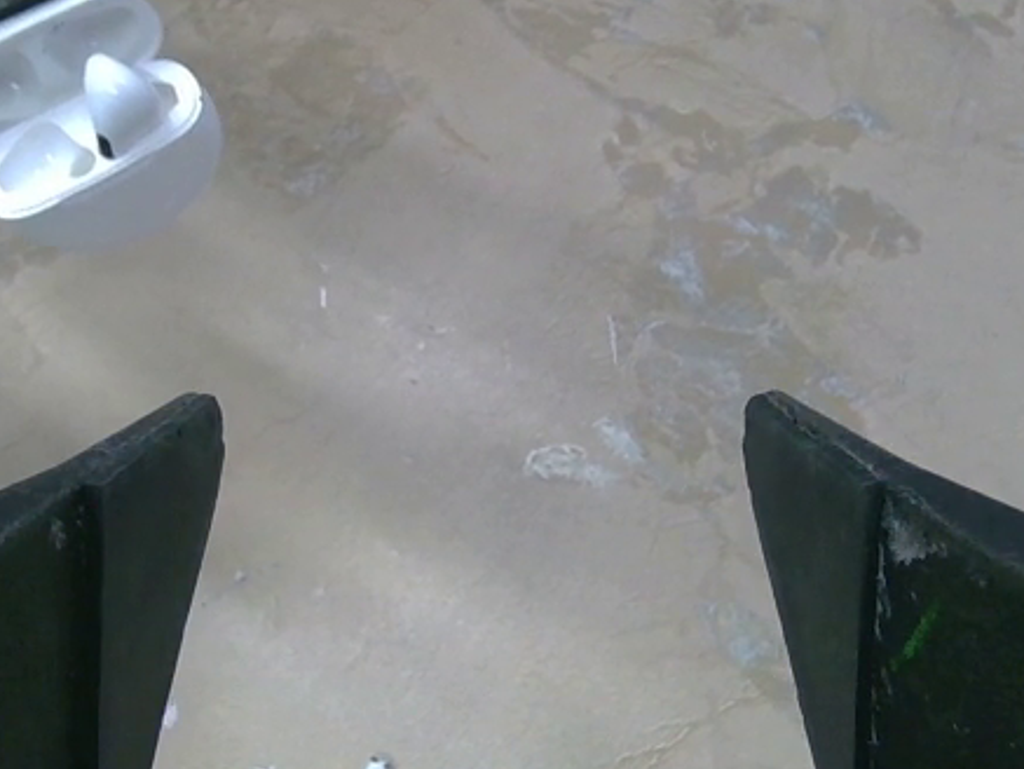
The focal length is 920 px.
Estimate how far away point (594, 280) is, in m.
0.353
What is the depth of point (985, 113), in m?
0.368
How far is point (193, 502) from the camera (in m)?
0.135
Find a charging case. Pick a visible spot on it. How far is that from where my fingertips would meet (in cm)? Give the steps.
Where the fingertips would meet: at (481, 412), depth ≈ 15.0 cm
Charging case: at (1, 90), depth ≈ 17.9 cm
Forward = object depth - fingertip depth = 17.9 - 15.0 = 2.9 cm
Right of the fingertips ≈ -9.4 cm
Down from the fingertips ≈ -6.0 cm
Straight-line distance = √(forward² + right² + down²) = √(2.9² + (-9.4)² + (-6.0)²) = 11.5 cm
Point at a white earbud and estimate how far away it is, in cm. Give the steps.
Location: (123, 97)
Edge pixels: (113, 59), (135, 145)
Size in pixels = √((135 - 113)² + (145 - 59)²) = 89 px
Physical size ≈ 1.7 cm
Depth = focal length · physical size / size in pixels = 920 · 1.7 / 89 = 17.6 cm
